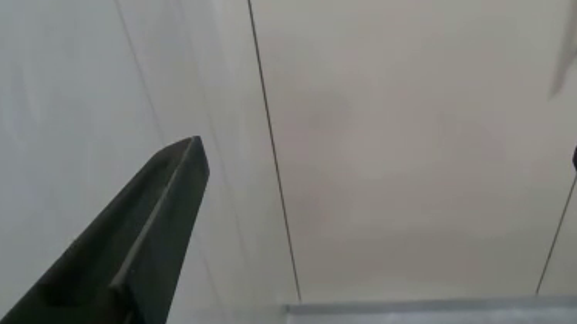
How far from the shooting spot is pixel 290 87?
556mm

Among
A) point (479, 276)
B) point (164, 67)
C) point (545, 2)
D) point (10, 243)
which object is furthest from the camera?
point (479, 276)

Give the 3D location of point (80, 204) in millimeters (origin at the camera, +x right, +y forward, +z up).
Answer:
(-101, 263, -21)

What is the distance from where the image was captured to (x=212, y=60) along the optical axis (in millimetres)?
480

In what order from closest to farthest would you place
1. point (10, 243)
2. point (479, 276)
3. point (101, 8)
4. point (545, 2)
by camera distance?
point (10, 243), point (101, 8), point (545, 2), point (479, 276)

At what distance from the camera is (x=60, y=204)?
0.25m

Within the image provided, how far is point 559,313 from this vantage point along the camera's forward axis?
2.807 ft

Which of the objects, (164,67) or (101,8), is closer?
(101,8)

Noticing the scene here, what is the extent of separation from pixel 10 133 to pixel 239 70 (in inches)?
13.66

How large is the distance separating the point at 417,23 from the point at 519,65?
0.13m

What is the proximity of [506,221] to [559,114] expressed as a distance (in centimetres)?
18.4

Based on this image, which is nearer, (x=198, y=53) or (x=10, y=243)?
(x=10, y=243)

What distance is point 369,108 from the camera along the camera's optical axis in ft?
1.87

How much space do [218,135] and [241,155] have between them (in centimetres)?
10.4

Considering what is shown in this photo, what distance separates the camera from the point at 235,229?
21.63 inches

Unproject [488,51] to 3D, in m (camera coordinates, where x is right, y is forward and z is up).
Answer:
(0.213, 0.515, 0.118)

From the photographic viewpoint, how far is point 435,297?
2.640ft

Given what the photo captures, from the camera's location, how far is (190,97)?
1.355 ft

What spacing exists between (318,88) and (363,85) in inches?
1.94

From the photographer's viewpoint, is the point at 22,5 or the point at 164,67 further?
the point at 164,67

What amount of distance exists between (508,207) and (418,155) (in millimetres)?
167

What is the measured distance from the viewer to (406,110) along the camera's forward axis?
0.57m

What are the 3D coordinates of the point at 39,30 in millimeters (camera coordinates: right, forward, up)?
(-106, 232, 57)
